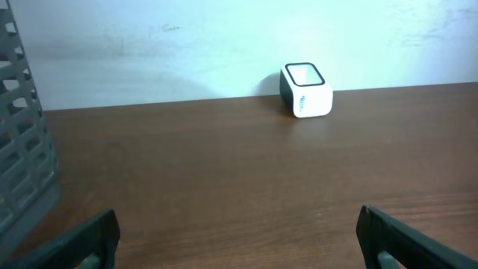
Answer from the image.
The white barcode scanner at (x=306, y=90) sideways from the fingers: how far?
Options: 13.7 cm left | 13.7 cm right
13.7 cm right
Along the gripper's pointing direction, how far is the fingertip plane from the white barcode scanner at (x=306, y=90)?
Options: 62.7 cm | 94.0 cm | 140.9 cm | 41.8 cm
41.8 cm
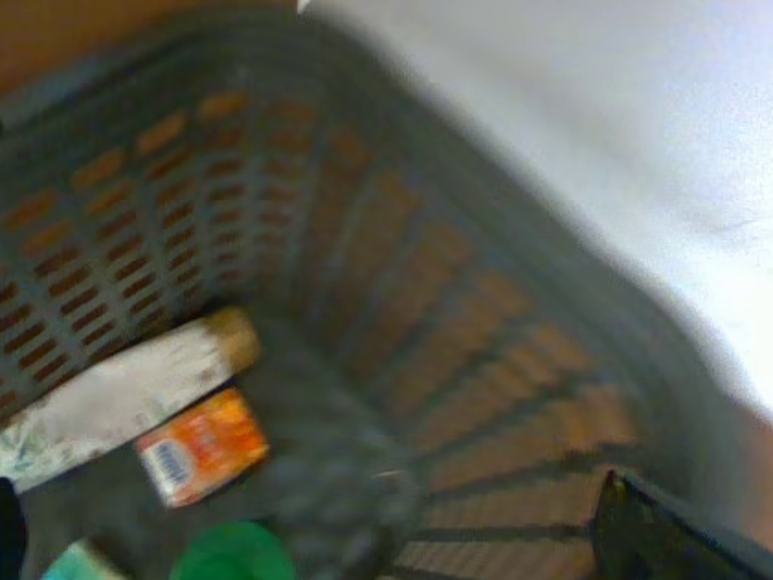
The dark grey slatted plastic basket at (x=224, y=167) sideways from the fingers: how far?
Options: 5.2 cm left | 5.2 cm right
5.2 cm left
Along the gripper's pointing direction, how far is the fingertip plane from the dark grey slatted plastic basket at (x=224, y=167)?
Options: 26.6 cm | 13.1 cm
26.6 cm
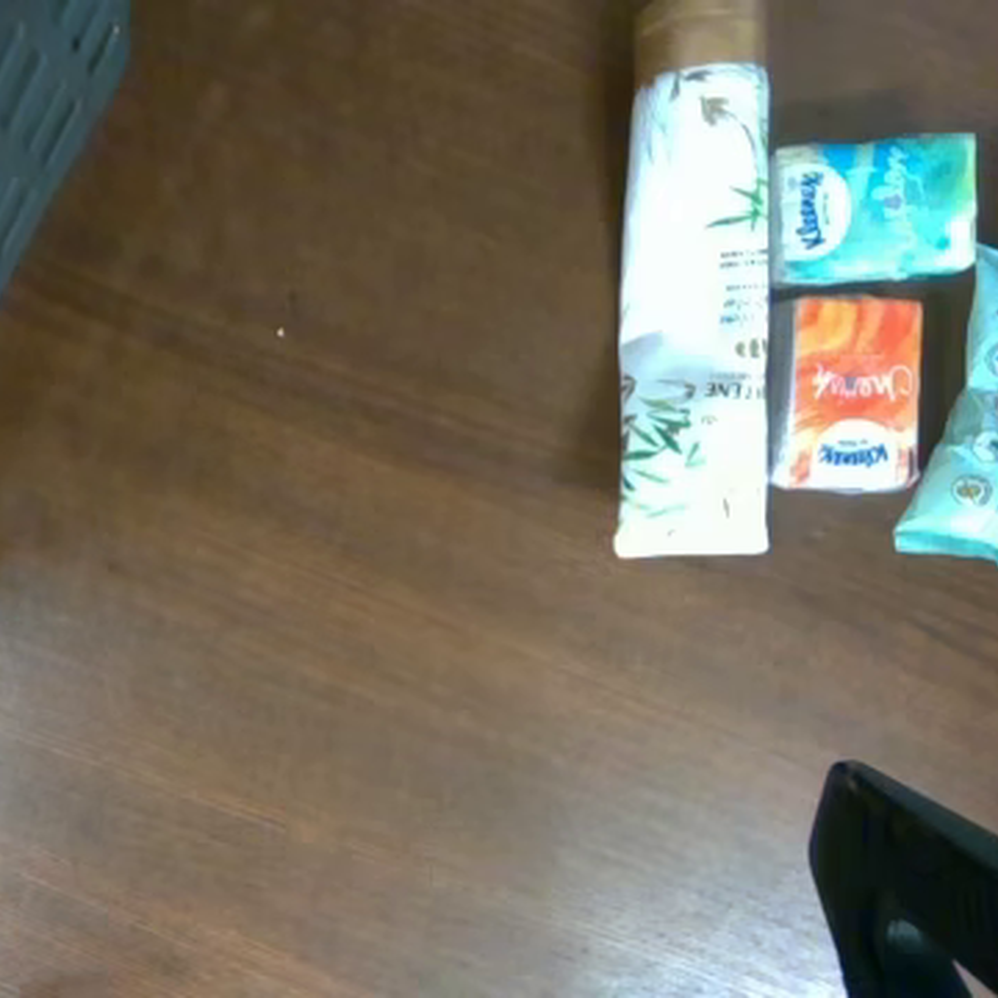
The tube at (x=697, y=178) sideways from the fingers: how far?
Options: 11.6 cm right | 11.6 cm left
11.6 cm right
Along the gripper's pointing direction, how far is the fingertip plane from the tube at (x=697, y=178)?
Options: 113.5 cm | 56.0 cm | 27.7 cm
27.7 cm
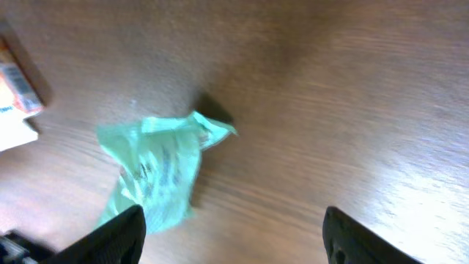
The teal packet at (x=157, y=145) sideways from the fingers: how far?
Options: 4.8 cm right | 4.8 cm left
4.8 cm left
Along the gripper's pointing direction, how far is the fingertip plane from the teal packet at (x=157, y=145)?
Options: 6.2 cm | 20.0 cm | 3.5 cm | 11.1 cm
6.2 cm
